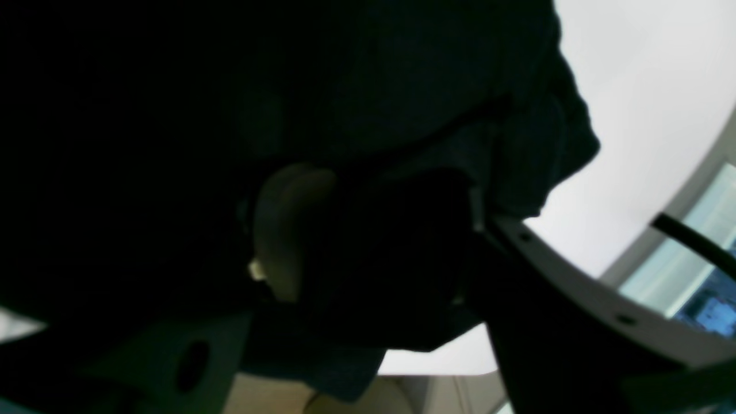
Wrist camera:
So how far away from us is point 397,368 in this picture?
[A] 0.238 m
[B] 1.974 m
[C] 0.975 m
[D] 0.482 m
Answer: [A]
